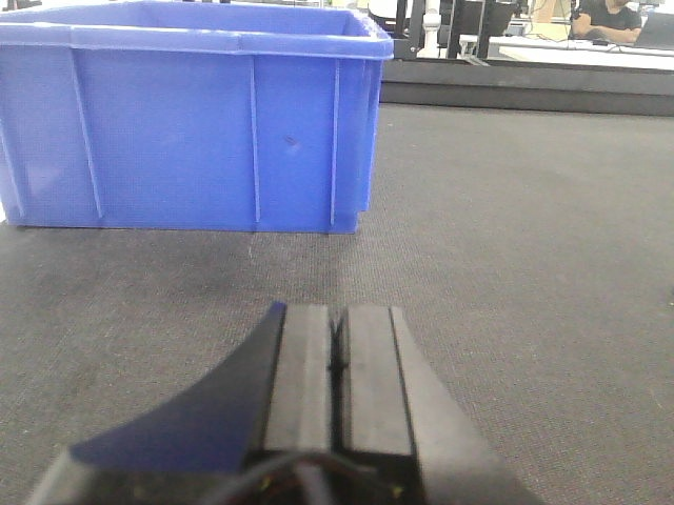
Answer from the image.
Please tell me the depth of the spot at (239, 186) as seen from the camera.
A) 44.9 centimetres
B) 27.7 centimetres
A)
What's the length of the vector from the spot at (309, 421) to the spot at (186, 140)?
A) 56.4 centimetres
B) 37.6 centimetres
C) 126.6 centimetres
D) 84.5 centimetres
B)
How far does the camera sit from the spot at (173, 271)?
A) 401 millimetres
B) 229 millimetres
A)
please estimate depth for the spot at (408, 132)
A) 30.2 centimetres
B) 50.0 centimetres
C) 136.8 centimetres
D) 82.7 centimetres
D)
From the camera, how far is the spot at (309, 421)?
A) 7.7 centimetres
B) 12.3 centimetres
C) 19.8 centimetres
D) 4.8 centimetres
A)
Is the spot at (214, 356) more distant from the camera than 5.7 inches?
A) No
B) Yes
B)
